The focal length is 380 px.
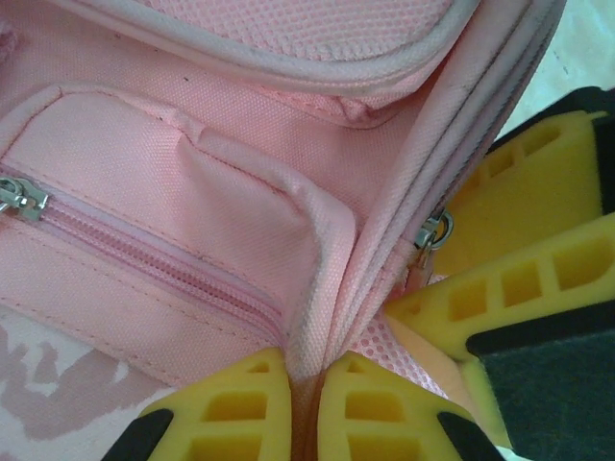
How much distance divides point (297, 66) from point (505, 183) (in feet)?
0.223

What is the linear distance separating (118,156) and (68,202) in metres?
0.019

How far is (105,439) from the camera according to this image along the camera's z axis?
4.48 inches

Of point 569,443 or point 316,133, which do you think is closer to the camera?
point 569,443

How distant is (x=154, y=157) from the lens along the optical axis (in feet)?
0.356

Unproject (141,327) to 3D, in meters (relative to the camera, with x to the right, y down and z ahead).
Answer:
(-0.045, 0.026, 0.106)

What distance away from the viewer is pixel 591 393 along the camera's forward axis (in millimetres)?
66

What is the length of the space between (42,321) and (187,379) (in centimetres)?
4.5

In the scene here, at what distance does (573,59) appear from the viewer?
29.9cm

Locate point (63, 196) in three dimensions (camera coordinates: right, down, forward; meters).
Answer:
(-0.067, -0.011, 0.106)

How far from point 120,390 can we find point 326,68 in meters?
0.107

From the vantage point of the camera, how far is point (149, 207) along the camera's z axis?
0.108m

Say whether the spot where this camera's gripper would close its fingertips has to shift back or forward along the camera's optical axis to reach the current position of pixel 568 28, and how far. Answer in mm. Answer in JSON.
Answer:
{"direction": "forward", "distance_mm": 211}

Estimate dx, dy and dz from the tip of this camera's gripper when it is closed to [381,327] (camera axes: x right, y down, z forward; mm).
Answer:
(21, -9, 8)

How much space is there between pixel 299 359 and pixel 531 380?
0.044 meters

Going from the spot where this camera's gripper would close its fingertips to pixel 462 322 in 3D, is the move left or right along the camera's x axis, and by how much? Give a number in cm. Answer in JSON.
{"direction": "right", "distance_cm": 3.2}

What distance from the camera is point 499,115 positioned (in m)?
0.086

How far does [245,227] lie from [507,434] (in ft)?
0.261

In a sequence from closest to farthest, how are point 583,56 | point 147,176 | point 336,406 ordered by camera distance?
point 336,406
point 147,176
point 583,56

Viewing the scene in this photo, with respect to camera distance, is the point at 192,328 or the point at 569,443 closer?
the point at 569,443

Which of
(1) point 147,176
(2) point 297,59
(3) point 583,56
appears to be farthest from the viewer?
(3) point 583,56

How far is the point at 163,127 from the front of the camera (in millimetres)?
109

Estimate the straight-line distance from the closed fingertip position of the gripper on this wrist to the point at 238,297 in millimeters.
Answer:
27

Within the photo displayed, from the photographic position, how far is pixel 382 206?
8.3 cm

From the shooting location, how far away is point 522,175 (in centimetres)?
10.5

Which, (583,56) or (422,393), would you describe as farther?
(583,56)

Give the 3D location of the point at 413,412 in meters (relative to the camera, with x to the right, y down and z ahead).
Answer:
(0.019, 0.030, 0.064)
